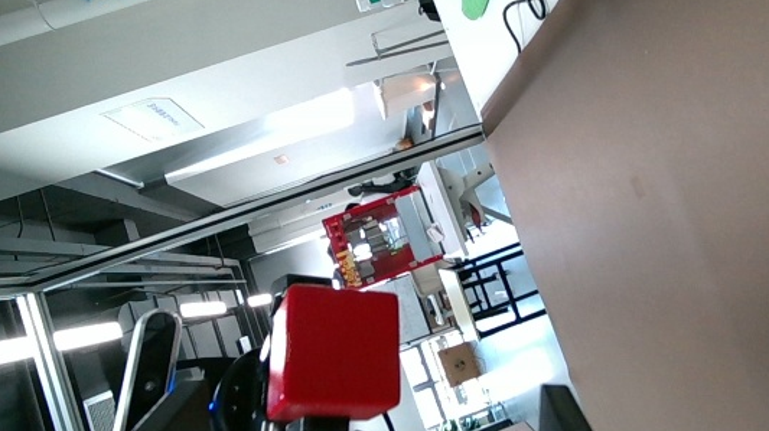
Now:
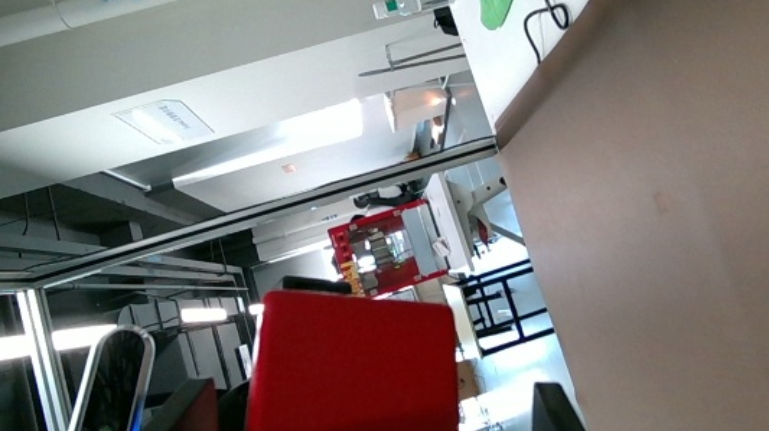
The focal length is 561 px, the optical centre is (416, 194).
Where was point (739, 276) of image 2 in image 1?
[712, 255]
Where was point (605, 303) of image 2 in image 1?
[592, 284]
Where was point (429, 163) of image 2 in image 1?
[420, 152]
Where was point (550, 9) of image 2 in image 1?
[527, 0]
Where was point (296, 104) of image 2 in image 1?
[285, 96]
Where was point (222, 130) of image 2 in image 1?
[213, 125]
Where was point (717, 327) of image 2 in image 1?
[695, 305]
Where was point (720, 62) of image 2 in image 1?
[687, 52]
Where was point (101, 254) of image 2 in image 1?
[99, 255]
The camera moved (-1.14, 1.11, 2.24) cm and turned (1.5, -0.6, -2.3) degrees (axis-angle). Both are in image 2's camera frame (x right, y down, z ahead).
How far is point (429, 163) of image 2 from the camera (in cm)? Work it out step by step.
Same point in image 1: (420, 152)
Lens distortion: small
Corrected for the turn = (420, 152) rotated by (-1.5, 0.6, 2.3) degrees = (427, 167)
Shift in y = 167 - 163 = 4 px, too small to triangulate
Depth by eye: about 136.3 cm
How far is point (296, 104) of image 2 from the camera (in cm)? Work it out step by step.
Same point in image 1: (285, 96)
Lens distortion: small
Corrected for the turn = (285, 96) rotated by (-1.5, 0.6, 2.3) degrees = (295, 106)
Shift in y = 106 - 104 = 2 px, too small to triangulate
Depth by eye: about 325.5 cm
